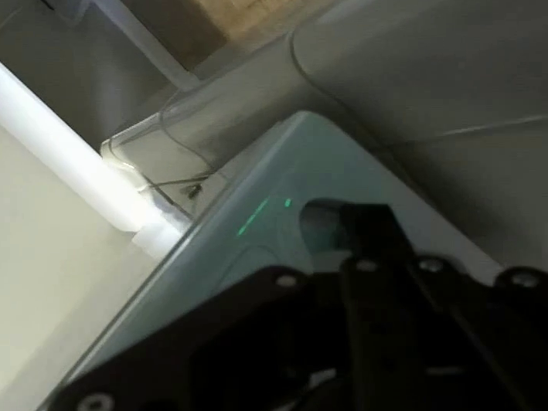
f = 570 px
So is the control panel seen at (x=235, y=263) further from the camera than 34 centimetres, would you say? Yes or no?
no
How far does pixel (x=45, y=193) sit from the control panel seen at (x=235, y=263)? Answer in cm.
249.8
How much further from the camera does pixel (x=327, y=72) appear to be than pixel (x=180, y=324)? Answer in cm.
7.8
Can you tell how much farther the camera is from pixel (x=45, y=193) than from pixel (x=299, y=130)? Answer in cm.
227.7
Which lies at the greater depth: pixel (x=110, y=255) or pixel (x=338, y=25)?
pixel (x=110, y=255)
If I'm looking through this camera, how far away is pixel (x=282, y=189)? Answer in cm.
16.9
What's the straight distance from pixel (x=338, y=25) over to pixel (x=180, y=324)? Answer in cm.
10.3
